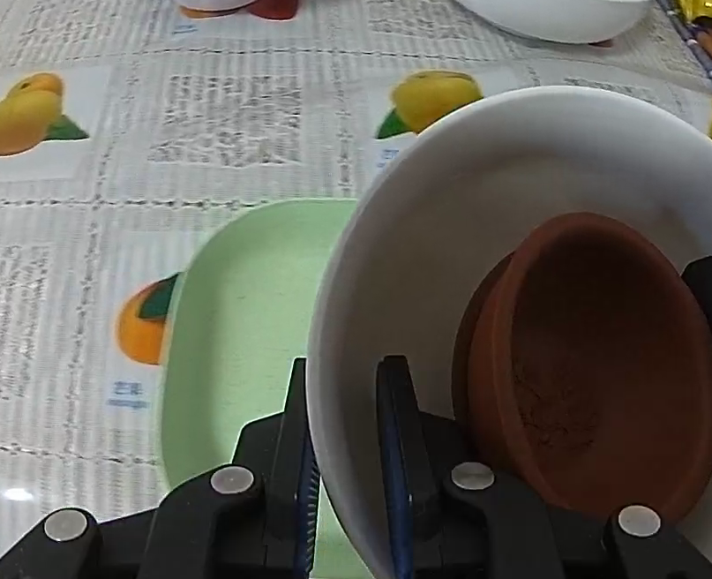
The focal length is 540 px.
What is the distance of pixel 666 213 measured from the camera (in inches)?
4.97

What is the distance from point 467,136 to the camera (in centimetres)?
11.2

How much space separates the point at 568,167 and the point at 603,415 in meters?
0.062

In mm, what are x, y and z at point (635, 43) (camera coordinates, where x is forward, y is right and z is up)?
(369, 232, 195)

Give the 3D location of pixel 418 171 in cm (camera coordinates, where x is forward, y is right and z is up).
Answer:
(10.9, 1.3, 2.4)

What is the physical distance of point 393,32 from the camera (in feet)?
1.080

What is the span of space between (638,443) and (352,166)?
0.654ft

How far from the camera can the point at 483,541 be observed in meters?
0.071

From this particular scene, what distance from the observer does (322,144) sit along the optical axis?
0.908 feet

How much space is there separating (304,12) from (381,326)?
0.962 feet

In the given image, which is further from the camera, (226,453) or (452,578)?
(226,453)

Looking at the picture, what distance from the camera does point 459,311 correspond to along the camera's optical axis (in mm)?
127

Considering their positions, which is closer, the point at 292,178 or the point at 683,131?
the point at 683,131

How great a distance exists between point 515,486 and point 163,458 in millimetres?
125

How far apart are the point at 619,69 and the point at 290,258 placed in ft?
0.949

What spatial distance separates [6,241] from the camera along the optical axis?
0.231 m

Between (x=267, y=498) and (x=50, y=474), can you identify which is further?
(x=50, y=474)

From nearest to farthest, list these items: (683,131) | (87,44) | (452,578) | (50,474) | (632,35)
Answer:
(452,578), (683,131), (50,474), (87,44), (632,35)

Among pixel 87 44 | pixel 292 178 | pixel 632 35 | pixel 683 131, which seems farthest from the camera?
pixel 632 35

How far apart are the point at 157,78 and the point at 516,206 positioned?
0.247 metres

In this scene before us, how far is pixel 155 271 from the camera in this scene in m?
0.236

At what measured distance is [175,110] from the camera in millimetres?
279

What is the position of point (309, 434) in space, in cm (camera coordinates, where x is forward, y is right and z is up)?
(9.3, -0.8, -2.6)
